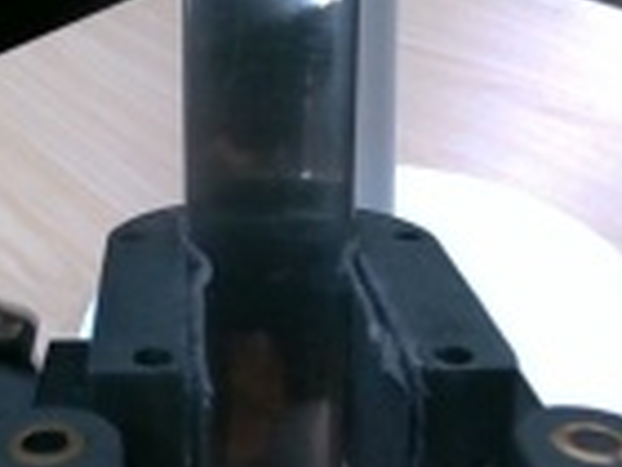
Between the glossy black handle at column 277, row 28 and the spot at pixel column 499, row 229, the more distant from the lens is the spot at pixel column 499, row 229.
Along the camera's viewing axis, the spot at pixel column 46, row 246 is 16.4 inches out.
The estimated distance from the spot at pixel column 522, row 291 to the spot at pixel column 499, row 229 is 1.5 inches.
